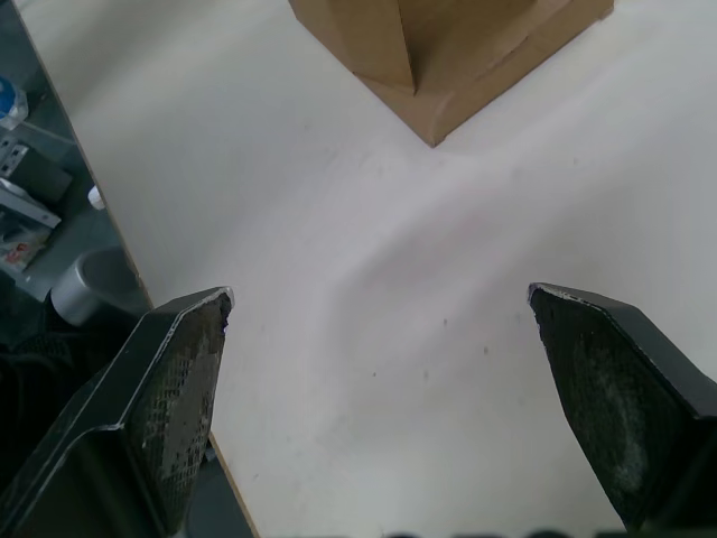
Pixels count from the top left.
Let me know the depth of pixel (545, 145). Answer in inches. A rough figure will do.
Depth: 6 in.

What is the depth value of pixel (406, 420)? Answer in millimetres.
Somewhere near 136 mm.

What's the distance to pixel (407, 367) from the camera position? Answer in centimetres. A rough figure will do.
I'd estimate 14 cm.

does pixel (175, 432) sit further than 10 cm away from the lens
No

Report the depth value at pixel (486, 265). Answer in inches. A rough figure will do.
I'd say 6 in.

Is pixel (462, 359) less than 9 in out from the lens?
Yes

